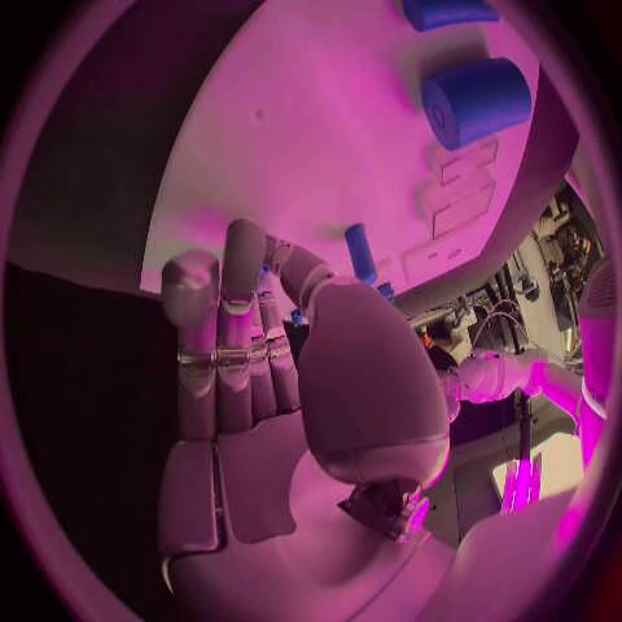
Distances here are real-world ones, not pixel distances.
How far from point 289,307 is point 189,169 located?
0.210 m

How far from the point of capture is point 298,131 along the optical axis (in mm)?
67

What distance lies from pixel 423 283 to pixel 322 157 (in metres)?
0.332

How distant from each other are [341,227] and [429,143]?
83 millimetres

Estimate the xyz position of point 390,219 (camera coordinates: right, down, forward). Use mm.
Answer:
(75, -64, 136)

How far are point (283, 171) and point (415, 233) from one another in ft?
0.495

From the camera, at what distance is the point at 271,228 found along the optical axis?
12.0 cm

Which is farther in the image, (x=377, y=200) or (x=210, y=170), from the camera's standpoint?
(x=377, y=200)

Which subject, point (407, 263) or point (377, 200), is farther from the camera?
point (407, 263)

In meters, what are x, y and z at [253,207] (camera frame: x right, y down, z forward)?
(-0.033, -0.051, 0.100)

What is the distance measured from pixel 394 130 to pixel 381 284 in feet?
0.673

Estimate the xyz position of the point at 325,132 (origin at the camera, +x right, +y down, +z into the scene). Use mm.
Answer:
(10, -71, 70)

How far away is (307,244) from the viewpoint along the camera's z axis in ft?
0.469

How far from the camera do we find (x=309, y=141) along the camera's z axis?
0.073 meters

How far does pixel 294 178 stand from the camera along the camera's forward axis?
8.9 centimetres

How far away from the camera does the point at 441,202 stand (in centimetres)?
10.6

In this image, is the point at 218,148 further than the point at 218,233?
No

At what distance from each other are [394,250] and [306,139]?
15.1 centimetres

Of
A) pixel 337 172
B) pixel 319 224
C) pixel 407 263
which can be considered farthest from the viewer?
pixel 407 263

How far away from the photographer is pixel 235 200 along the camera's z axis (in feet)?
0.300

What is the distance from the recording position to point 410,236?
163 mm

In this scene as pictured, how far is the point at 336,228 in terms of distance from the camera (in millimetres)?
134

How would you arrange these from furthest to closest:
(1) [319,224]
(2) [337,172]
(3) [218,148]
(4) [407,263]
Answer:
(4) [407,263] > (1) [319,224] > (2) [337,172] > (3) [218,148]
